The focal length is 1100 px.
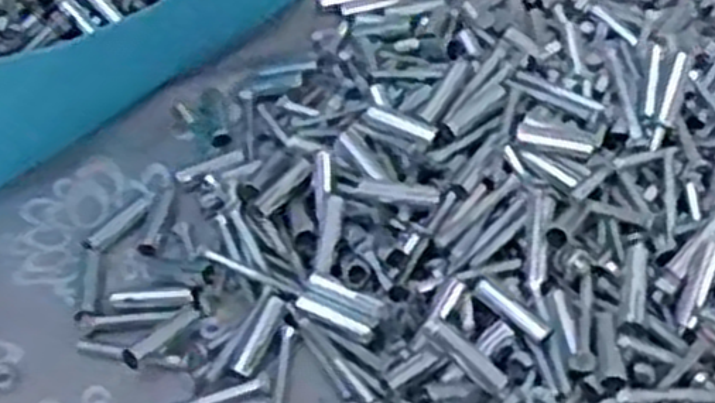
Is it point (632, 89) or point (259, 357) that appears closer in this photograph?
point (259, 357)

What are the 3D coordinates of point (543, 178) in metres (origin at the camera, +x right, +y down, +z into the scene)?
(0.090, -0.011, 0.530)

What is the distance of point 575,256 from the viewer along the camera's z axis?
0.51 meters

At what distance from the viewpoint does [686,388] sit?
0.47 m

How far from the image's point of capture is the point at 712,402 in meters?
0.46

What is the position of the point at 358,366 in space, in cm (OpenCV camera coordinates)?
(0.0, 7.5, 50.4)

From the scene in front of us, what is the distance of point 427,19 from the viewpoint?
67.2 cm

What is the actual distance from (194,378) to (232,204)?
0.10 meters

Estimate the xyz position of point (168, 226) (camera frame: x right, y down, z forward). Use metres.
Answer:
(-0.096, 0.013, 0.559)

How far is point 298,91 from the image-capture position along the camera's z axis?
621 millimetres

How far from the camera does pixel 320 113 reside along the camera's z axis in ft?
1.99

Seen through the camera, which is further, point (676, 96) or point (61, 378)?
point (676, 96)

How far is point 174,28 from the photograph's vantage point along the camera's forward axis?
617mm

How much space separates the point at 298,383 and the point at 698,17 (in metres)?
0.34

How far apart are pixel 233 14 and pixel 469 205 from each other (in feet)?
0.69

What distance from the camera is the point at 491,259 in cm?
52.0

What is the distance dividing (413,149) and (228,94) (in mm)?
140

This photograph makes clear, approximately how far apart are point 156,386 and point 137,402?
0.01m

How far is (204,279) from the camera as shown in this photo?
52.4 cm

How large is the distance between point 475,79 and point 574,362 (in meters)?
0.16

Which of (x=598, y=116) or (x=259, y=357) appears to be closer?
(x=259, y=357)
